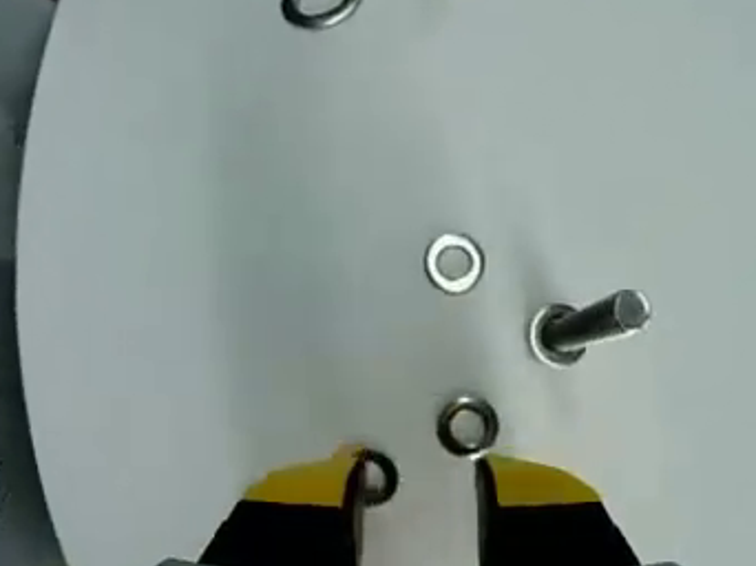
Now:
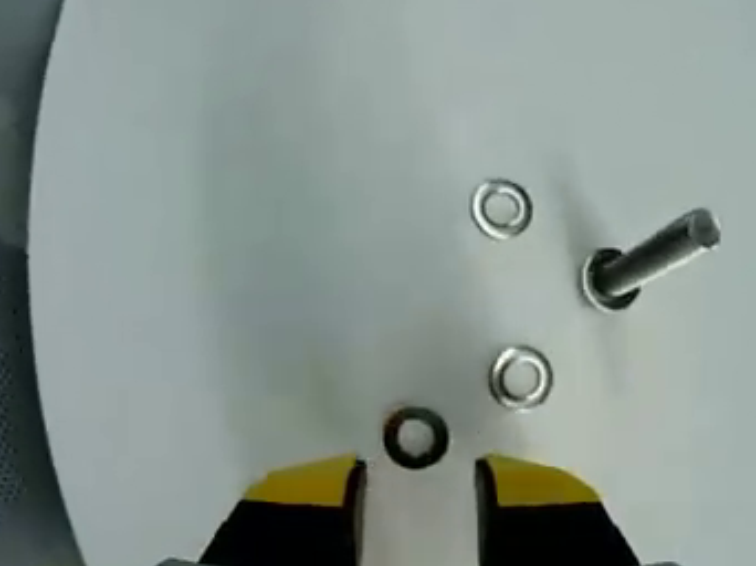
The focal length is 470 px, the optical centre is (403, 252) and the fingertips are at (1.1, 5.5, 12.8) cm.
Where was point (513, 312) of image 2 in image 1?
[465, 362]
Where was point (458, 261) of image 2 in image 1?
[413, 313]
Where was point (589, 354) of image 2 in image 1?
[541, 401]
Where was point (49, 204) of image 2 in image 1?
[36, 228]
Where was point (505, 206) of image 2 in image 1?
[458, 261]
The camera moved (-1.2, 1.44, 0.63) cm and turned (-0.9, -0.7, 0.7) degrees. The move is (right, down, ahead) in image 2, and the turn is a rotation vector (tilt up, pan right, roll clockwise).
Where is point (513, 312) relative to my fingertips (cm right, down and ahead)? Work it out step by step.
Same point in image 1: (465, 362)
Lens distortion: small
With the camera's turn undone = (465, 362) rotated by (0.9, 0.7, -0.7) degrees = (472, 354)
Parallax in y = 354 - 312 = 42 px
Pixels from centre = 354 - 252 = 102 px
Depth = (focal length · move down - pixels from centre · move ahead) / parallax = (470 · 1.44 - 102 · 0.63) / 42 = (676.8 - 64.26) / 42 = 612.54 / 42 = 14.6 cm
Right of the camera = (x - centre x) · depth / focal length = (513 - 403) · 14.6 / 470 = 3.4 cm
Down from the camera = (y - centre y) · depth / focal length = (312 - 252) · 14.6 / 470 = 1.9 cm
Offset = (right, down, depth) - fingertips = (3.4, 1.9, 14.6) - (1.1, 5.5, 12.8) = (2.3, -3.6, 1.8) cm
Between the fingers? no
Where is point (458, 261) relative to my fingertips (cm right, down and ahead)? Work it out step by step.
Same point in image 1: (413, 313)
Lens distortion: small
With the camera's turn undone = (413, 313) rotated by (0.9, 0.7, -0.7) degrees = (419, 305)
Parallax in y = 305 - 261 = 44 px
Pixels from centre = 305 - 252 = 53 px
Depth = (focal length · move down - pixels from centre · move ahead) / parallax = (470 · 1.44 - 53 · 0.63) / 44 = (676.8 - 33.39) / 44 = 643.41 / 44 = 14.6 cm
Right of the camera = (x - centre x) · depth / focal length = (458 - 403) · 14.6 / 470 = 1.7 cm
Down from the camera = (y - centre y) · depth / focal length = (261 - 252) · 14.6 / 470 = 0.3 cm
Offset = (right, down, depth) - fingertips = (1.7, 0.3, 14.6) - (1.1, 5.5, 12.8) = (0.6, -5.2, 1.8) cm
Between the fingers? no
